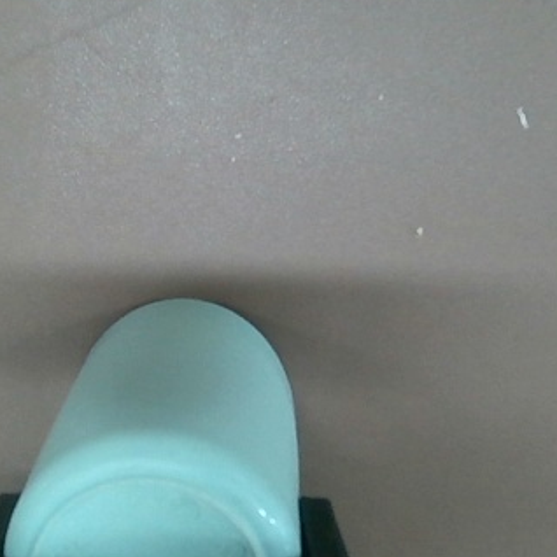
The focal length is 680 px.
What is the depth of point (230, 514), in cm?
12.1
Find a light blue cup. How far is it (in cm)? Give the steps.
Pixel: (151, 540)
Opposite edges: (20, 500), (296, 500)
Size in pixels = 296 - 20 = 276 px
Real size ~ 5.3 cm
Depth = focal length * real size / size in pixels = 680 * 5.3 / 276 = 13.1 cm
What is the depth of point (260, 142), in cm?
19.4
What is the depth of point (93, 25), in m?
0.191
